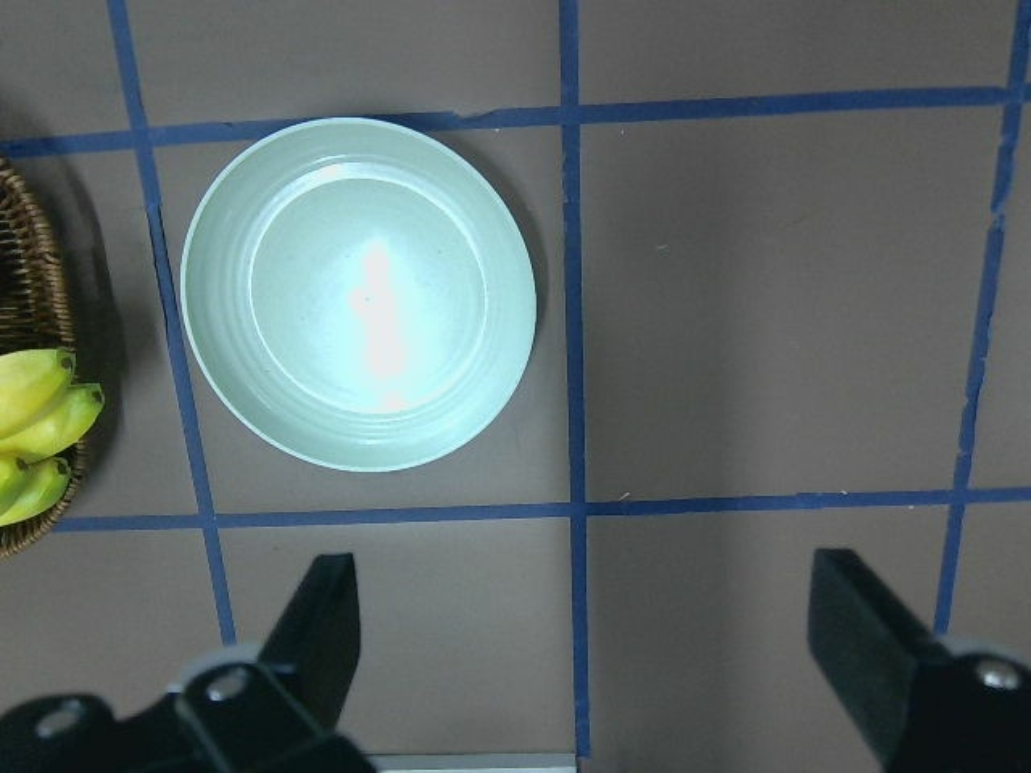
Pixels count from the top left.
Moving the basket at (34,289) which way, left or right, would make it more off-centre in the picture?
left

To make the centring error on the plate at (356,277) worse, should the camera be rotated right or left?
right

